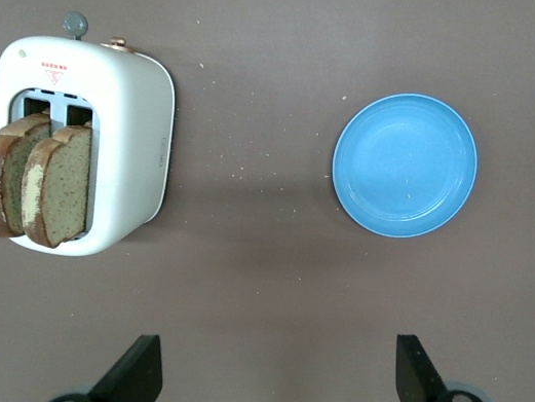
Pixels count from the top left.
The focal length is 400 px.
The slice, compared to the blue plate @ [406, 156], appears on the left side in the image.
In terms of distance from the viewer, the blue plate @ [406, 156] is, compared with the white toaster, farther.
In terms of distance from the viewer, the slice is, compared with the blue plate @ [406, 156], closer.
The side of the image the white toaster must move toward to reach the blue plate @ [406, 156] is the right.
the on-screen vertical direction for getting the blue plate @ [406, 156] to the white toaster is up
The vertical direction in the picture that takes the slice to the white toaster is up.
